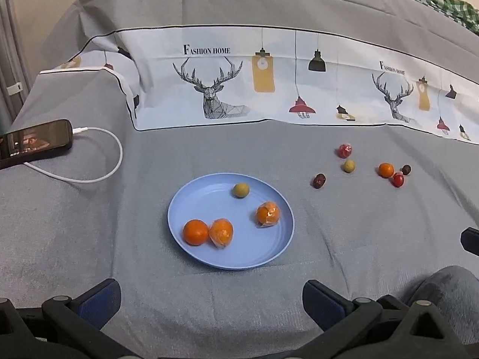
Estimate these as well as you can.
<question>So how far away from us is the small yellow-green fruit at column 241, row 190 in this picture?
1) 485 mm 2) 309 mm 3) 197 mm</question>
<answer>1</answer>
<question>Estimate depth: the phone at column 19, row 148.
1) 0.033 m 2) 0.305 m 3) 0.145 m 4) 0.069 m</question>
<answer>2</answer>
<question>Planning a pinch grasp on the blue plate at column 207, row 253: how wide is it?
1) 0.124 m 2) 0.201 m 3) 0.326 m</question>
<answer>2</answer>
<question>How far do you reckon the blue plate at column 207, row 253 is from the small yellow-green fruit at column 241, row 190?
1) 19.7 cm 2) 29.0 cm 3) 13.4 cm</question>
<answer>3</answer>
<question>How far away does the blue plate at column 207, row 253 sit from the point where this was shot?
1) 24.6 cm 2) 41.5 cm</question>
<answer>2</answer>
